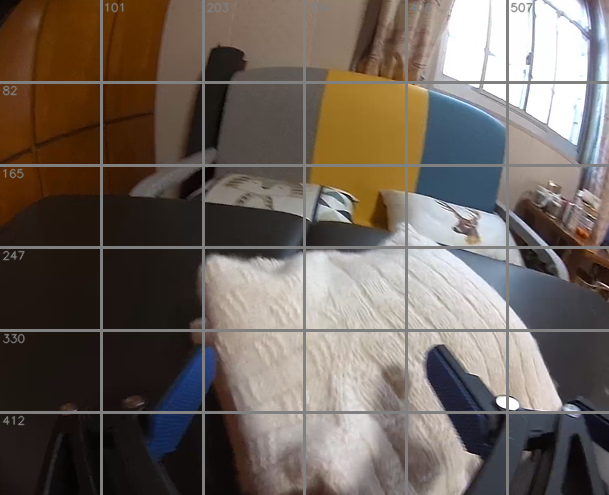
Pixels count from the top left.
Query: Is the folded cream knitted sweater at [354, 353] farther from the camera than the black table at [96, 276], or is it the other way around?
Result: Out of the folded cream knitted sweater at [354, 353] and the black table at [96, 276], the one further from the camera is the black table.
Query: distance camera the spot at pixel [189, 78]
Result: In this image, the depth of the spot at pixel [189, 78] is roughly 42.3 inches.
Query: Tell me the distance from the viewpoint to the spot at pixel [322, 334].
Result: The spot at pixel [322, 334] lies at roughly 5.7 inches from the camera.
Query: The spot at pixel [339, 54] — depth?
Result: The spot at pixel [339, 54] has a depth from the camera of 37.6 inches.
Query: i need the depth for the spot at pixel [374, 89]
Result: The spot at pixel [374, 89] is at a depth of 32.5 inches.
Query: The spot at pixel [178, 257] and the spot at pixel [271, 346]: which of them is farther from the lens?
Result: Of the spot at pixel [178, 257] and the spot at pixel [271, 346], the camera is farther from the spot at pixel [178, 257].
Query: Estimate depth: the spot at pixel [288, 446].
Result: As far as I can tell, the spot at pixel [288, 446] is 3.8 inches from the camera.
